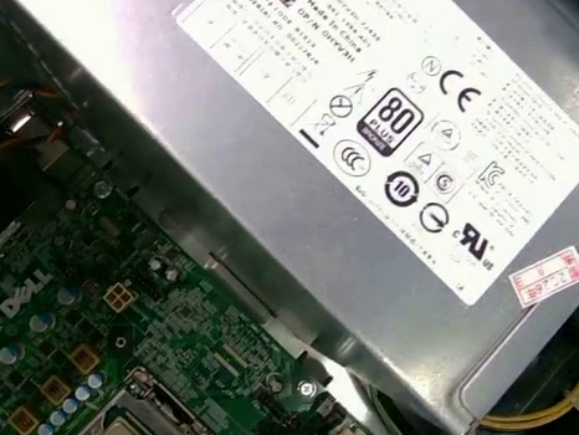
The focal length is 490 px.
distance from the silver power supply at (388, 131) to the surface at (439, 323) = 38 millimetres.
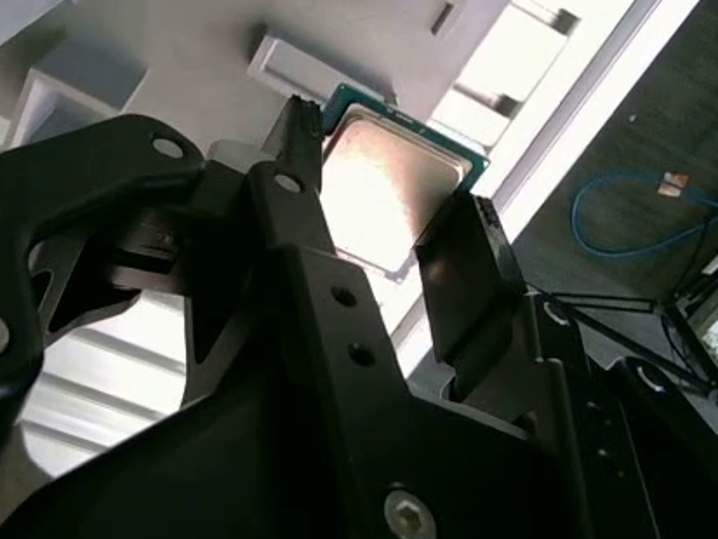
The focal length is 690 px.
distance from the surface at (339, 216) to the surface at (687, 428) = 79 millimetres.
